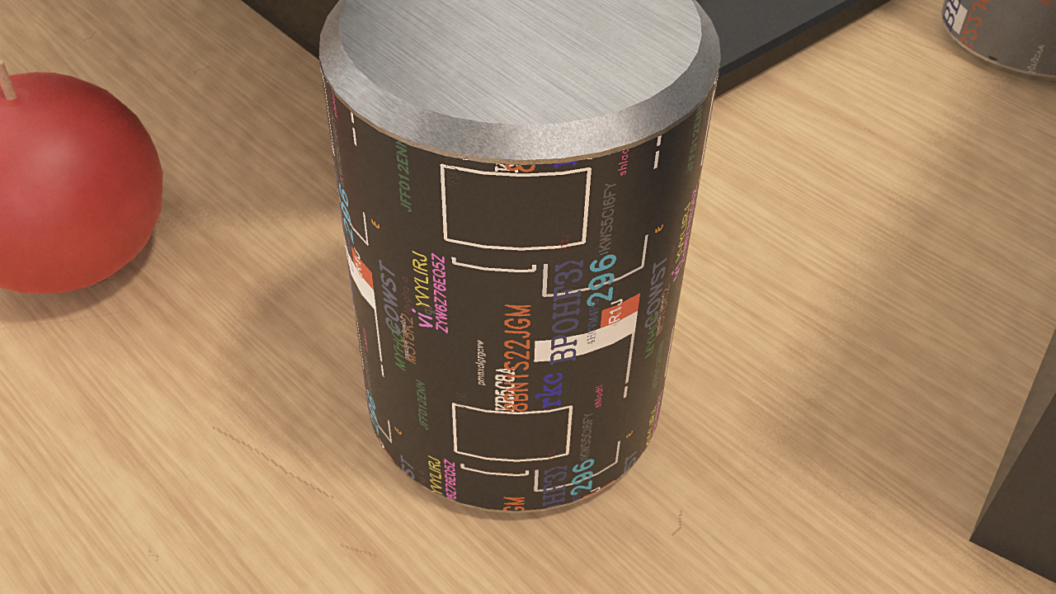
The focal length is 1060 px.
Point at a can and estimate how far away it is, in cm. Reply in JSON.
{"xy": [516, 229], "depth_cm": 18.1}
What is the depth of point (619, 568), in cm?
23.8
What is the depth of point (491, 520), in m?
0.246
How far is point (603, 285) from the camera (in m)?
0.196
